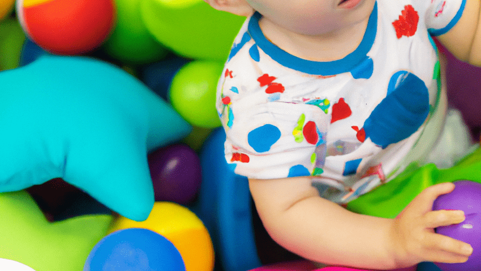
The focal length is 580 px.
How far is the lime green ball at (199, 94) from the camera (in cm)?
91.6
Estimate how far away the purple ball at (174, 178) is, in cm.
89.9
